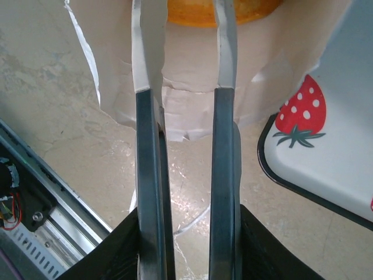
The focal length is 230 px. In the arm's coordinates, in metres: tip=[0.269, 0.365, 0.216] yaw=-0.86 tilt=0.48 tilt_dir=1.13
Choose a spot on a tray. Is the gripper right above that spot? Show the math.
Tray: at (335, 175)
Where the gripper would land: (224, 156)
Gap right in the picture ~ 0.131 m
Gap up in the picture ~ -0.020 m
Picture right, in the arm's axes = (cos(yaw), sin(yaw)) = (cos(-0.86), sin(-0.86)) = (0.652, -0.758)
Picture up, in the arm's axes = (-sin(yaw), cos(yaw)) = (0.758, 0.652)
Move = gap right * picture right + gap up * picture up = 0.131 * (0.652, -0.758) + (-0.020) * (0.758, 0.652) = (0.070, -0.112) m
Goal = tip + move = (0.269, 0.365) + (0.070, -0.112) = (0.339, 0.253) m
Distance to move = sqrt(0.070**2 + (-0.112)**2) = 0.132 m
Lined up (within 0.02 m)? 0.132 >= 0.02, so no
